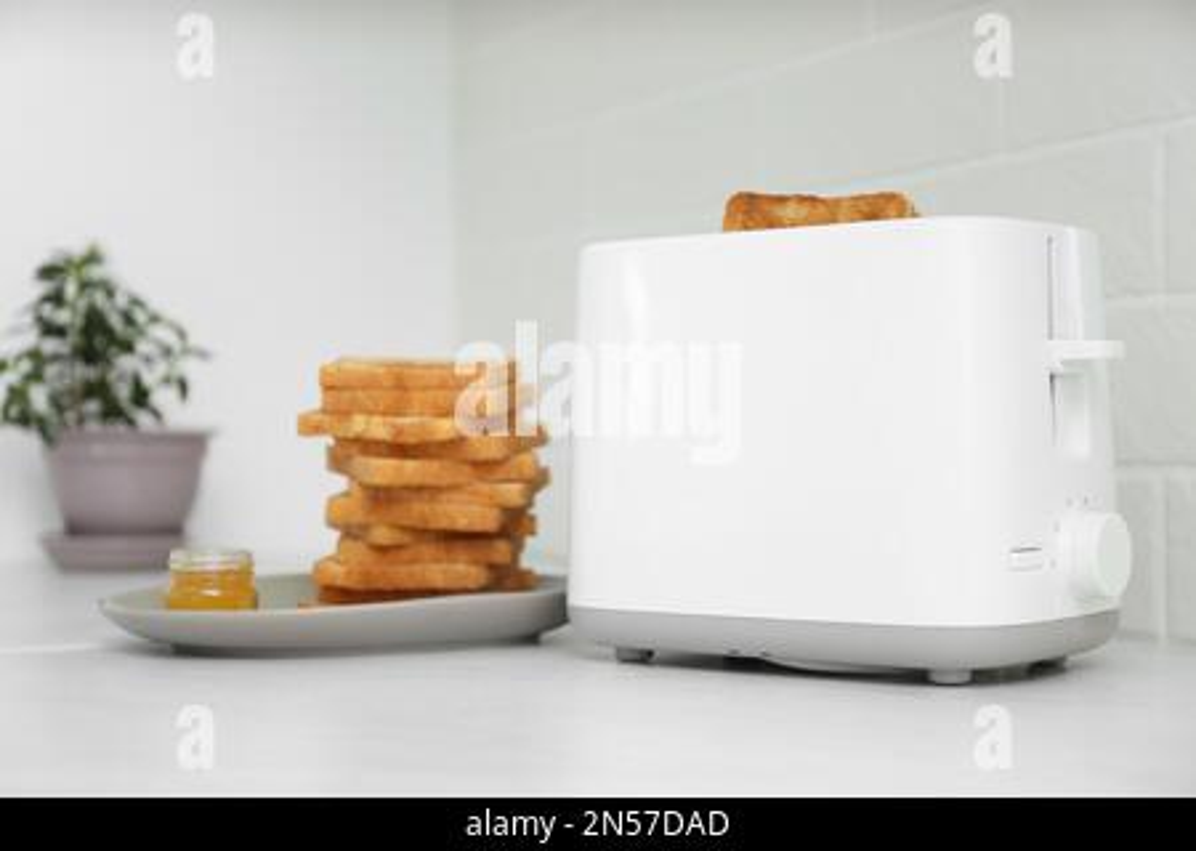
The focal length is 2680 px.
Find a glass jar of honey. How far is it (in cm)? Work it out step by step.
Pixel: (211, 581)
Opposite edges: (171, 578), (251, 581)
Size in pixels = √((251 − 171)² + (581 − 578)²) = 80 px
Physical size ≈ 4.4 cm
Distance = focal length × physical size ÷ size in pixels = 2680 × 4.4 ÷ 80 = 147.4 cm
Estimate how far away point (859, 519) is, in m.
1.306
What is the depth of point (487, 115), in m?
2.312
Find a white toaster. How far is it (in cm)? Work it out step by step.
Pixel: (846, 448)
Opposite edges: (575, 442), (1112, 458)
Size in pixels = √((1112 − 575)² + (458 − 442)²) = 537 px
Physical size ≈ 26.4 cm
Distance = focal length × physical size ÷ size in pixels = 2680 × 26.4 ÷ 537 = 131.8 cm
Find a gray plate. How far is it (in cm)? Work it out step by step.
Pixel: (338, 623)
Opposite edges: (110, 618), (562, 618)
Size in pixels = 562 − 110 = 452 px
Physical size ≈ 24.2 cm
Distance = focal length × physical size ÷ size in pixels = 2680 × 24.2 ÷ 452 = 143.5 cm
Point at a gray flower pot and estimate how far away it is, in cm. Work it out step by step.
Pixel: (126, 480)
Opposite edges: (51, 482), (198, 474)
Size in pixels = √((198 − 51)² + (482 − 474)²) = 147 px
Physical size ≈ 11.3 cm
Distance = focal length × physical size ÷ size in pixels = 2680 × 11.3 ÷ 147 = 206.0 cm
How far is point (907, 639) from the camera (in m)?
1.295
